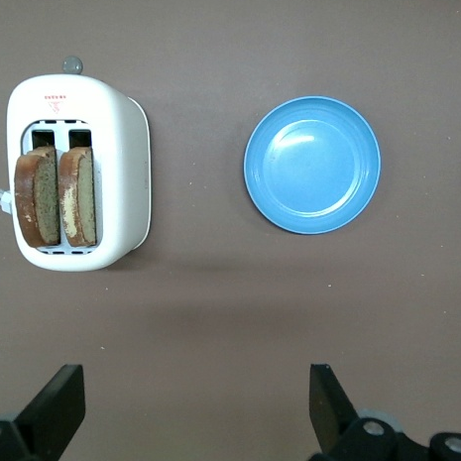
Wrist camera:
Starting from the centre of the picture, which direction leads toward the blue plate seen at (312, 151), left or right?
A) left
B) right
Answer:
B
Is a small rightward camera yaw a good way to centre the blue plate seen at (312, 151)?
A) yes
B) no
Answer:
A
